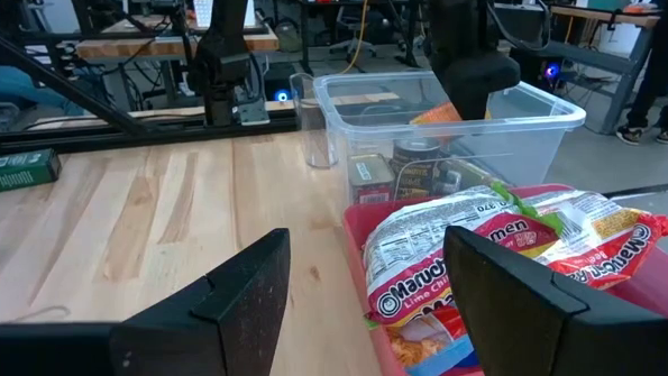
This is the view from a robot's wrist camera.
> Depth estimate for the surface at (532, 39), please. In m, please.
about 0.370 m
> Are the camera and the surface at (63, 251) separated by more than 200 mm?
yes
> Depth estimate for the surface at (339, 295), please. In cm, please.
about 34.7 cm
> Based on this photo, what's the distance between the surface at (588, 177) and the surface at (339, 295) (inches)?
about 94.9 in
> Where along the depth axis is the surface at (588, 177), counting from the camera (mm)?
about 2184 mm
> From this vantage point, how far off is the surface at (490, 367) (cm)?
about 9.1 cm
